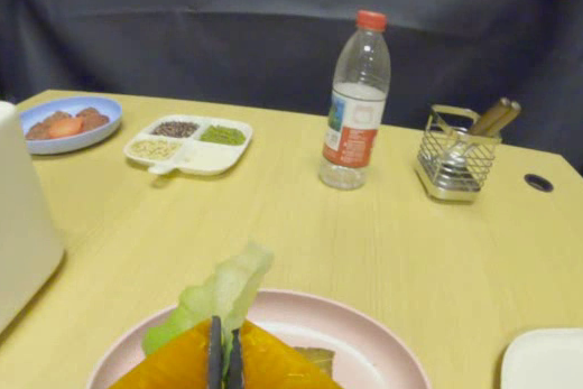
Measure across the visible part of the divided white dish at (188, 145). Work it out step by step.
True size ≈ 17.0 cm
Opposite edges: (128, 143), (248, 146)
Size in pixels = √((248 − 128)² + (146 − 143)²) = 120 px
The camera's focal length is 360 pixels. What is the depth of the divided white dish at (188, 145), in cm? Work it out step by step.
Distance = focal length × true size ÷ size in pixels = 360 × 17.0 ÷ 120 = 51.0 cm
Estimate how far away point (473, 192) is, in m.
0.399
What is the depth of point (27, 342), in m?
0.208
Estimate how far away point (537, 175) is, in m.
0.491
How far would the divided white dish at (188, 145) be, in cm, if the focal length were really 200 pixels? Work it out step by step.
Distance = focal length × true size ÷ size in pixels = 200 × 17.0 ÷ 120 = 28.3 cm
